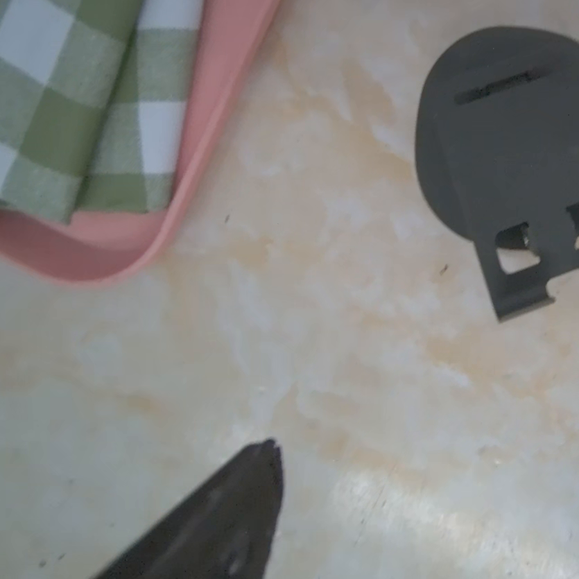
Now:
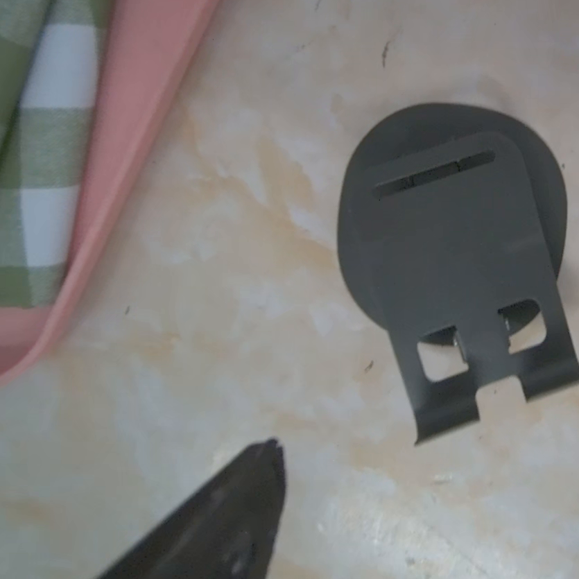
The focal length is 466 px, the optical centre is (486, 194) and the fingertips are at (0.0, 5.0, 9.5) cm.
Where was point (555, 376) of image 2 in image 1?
out of view
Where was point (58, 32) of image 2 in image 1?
out of view
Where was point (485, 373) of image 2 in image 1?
[554, 265]
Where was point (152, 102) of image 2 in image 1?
[256, 22]
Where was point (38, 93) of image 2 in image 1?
[153, 15]
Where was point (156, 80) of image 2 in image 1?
[257, 4]
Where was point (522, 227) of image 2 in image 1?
out of view
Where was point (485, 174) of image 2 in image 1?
[553, 82]
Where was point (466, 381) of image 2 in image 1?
[538, 272]
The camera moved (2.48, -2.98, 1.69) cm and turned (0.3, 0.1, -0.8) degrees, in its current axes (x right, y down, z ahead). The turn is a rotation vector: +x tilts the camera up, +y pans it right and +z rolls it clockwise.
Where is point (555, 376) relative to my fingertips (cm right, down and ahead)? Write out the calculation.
In image 1: out of view, so can't triangulate
Depth ≈ 15.0 cm
Right of the camera ≈ 2.2 cm
Down from the camera ≈ 5.4 cm
From the fingertips = (right, down, depth) − fingertips = (2.2, 5.4, 15.0) − (0.0, 5.0, 9.5) = (2.2, 0.4, 5.5) cm
Would closing now pinch that exact spot? no
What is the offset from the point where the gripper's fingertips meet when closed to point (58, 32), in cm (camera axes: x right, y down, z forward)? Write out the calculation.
In image 1: out of view, so can't triangulate
Depth ≈ 14.7 cm
Right of the camera ≈ -13.6 cm
Down from the camera ≈ -4.8 cm
From the fingertips = (right, down, depth) − fingertips = (-13.6, -4.8, 14.7) − (0.0, 5.0, 9.5) = (-13.6, -9.8, 5.2) cm
Would closing now pinch that exact spot? no
